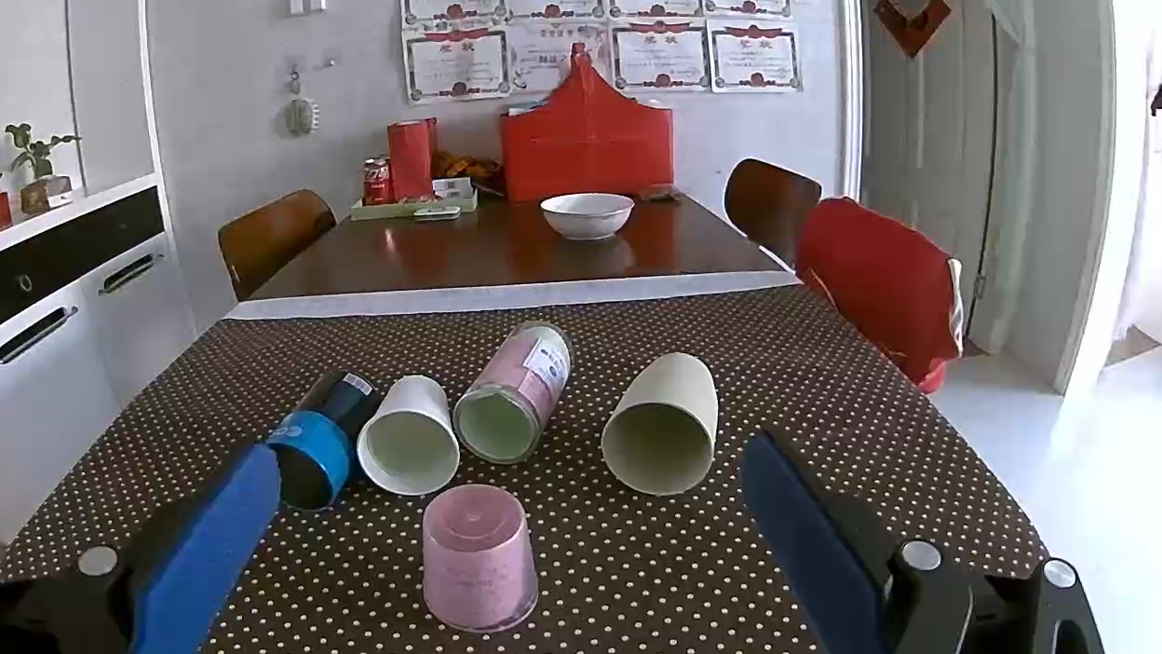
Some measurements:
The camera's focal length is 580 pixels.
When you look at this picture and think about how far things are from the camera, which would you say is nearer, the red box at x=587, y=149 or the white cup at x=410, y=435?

the white cup

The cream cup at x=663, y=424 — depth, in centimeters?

42.6 cm

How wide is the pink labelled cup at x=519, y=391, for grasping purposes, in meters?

0.066 m

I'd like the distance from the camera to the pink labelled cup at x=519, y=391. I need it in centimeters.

42.5 cm

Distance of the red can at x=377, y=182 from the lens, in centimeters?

138.4 cm

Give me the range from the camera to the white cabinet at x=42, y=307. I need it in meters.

1.025 m

